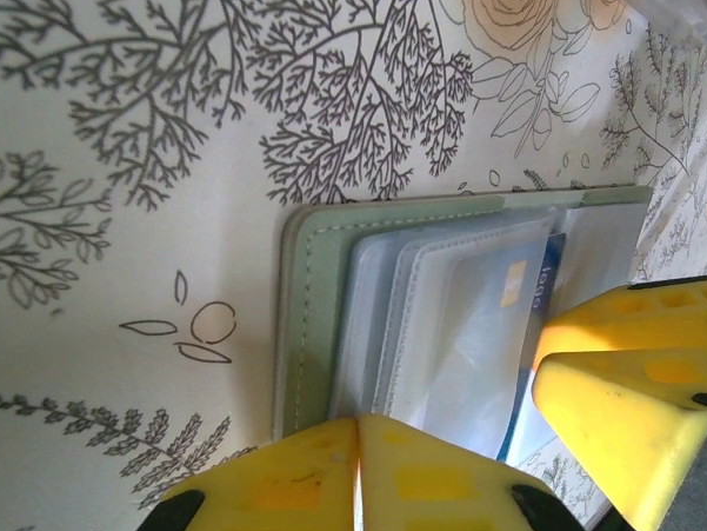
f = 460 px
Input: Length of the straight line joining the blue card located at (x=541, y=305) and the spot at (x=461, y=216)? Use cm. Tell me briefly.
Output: About 4.7 centimetres apart.
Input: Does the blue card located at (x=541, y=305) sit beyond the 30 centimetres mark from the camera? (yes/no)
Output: No
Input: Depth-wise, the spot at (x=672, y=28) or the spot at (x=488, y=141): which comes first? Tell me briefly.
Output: The spot at (x=488, y=141), by the look of it.
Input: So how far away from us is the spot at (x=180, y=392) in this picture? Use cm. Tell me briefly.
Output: Looks like 7.0 centimetres.
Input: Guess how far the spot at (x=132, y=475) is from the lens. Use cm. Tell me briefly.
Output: It's about 6.9 centimetres away.
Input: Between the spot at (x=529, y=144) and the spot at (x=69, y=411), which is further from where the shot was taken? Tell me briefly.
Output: The spot at (x=529, y=144) is further.
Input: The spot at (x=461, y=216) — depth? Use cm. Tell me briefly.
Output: Approximately 9.9 centimetres.
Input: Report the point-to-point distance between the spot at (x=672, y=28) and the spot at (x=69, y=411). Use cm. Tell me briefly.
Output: They're about 18.9 centimetres apart.
